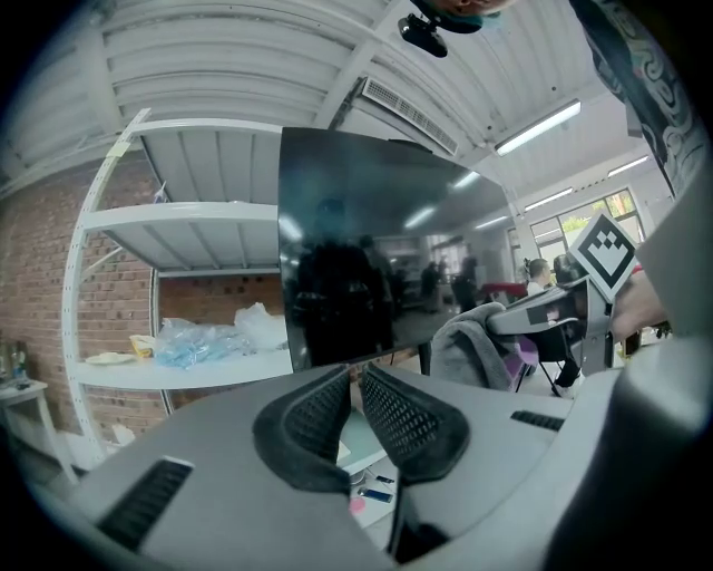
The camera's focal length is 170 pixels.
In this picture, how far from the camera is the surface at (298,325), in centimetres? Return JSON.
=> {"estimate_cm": 37.6}
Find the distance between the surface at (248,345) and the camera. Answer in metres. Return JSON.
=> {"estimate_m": 0.422}
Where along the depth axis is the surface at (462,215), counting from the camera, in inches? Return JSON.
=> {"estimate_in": 23.5}
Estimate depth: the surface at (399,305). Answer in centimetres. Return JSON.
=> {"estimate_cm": 46.8}
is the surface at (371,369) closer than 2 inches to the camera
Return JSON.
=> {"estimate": false}
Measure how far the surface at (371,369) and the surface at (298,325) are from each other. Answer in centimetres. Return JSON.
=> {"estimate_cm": 31.5}
